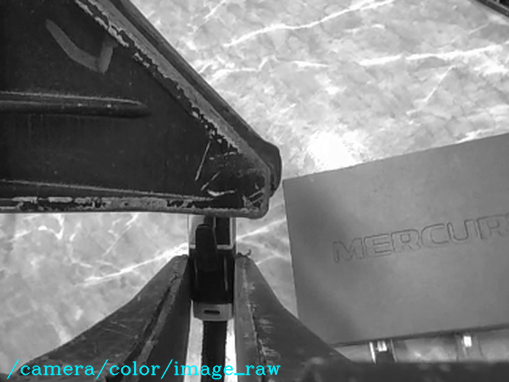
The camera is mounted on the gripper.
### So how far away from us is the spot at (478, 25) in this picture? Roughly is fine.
Estimated at 343 mm.

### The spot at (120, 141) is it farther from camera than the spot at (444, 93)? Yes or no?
no

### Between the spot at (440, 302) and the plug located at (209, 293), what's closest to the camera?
The plug located at (209, 293), I think.

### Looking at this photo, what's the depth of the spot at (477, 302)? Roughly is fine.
Looks like 271 mm.

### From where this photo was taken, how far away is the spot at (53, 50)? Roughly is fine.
122 mm or so.

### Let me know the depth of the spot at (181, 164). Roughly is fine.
About 128 mm from the camera.

